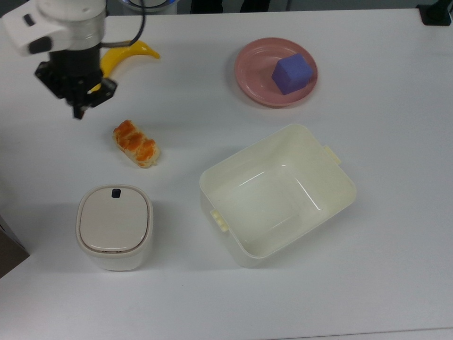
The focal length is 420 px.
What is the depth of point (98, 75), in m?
0.63
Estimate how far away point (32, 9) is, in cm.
53.0
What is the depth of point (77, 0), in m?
0.49
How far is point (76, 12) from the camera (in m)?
0.51
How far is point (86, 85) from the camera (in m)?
0.65
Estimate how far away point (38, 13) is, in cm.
52.5
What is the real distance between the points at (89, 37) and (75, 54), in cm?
3.6
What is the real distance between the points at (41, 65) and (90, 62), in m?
0.11
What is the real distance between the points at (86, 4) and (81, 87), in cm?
16.2
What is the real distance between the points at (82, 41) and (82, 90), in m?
0.12
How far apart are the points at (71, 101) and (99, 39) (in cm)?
15.3
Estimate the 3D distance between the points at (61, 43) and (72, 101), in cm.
16.0
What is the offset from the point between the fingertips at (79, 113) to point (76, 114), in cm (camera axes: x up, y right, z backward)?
-0.3, -0.1, 1.4
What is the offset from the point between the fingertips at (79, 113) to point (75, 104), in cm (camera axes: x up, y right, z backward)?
1.1, 0.3, 3.5
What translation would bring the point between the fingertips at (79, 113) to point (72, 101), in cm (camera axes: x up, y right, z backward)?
1.4, 0.0, 4.2
